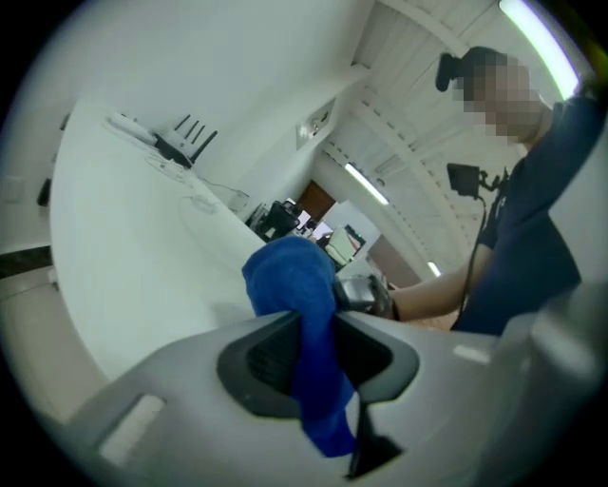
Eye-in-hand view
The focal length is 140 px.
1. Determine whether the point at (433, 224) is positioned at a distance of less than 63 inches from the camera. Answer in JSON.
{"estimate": false}
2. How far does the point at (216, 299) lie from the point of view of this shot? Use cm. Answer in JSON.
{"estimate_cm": 17.6}
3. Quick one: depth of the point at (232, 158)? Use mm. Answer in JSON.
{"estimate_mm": 1005}
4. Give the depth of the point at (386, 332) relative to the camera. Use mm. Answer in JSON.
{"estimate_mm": 67}
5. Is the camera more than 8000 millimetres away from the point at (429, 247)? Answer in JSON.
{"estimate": false}
